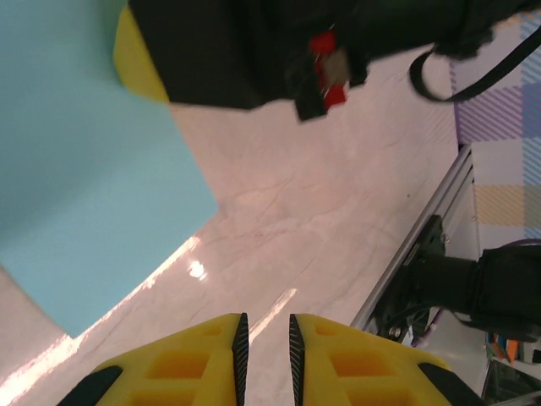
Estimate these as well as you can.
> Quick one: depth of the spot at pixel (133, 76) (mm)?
134 mm or so.
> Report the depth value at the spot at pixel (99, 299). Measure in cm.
About 14.8 cm from the camera.
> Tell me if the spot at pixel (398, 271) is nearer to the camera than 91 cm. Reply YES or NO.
YES
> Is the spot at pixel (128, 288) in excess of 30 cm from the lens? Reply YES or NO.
NO
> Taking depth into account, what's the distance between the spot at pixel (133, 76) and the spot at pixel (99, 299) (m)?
It's about 0.098 m.
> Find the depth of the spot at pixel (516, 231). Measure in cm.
Around 62.0 cm.
